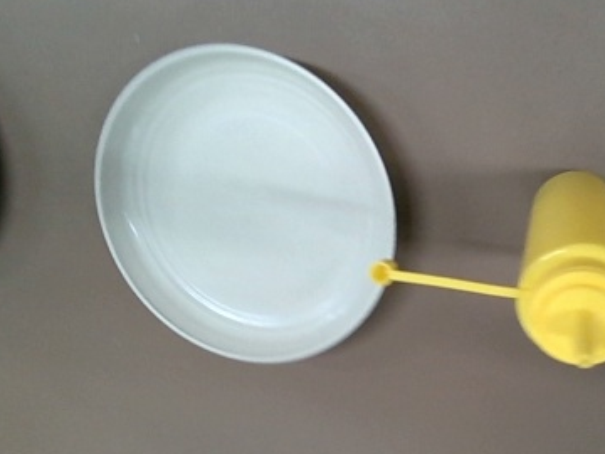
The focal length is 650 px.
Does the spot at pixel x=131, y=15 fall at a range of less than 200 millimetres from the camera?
nope
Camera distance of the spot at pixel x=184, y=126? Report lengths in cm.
That's 42.2 centimetres.
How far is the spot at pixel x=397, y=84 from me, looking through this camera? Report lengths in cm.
Somewhere near 37.5 centimetres.
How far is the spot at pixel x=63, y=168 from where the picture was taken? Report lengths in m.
Estimated at 0.478 metres.
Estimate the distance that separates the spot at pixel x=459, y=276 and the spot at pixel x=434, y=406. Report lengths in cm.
It's about 9.5 centimetres.
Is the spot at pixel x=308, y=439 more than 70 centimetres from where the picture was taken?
nope
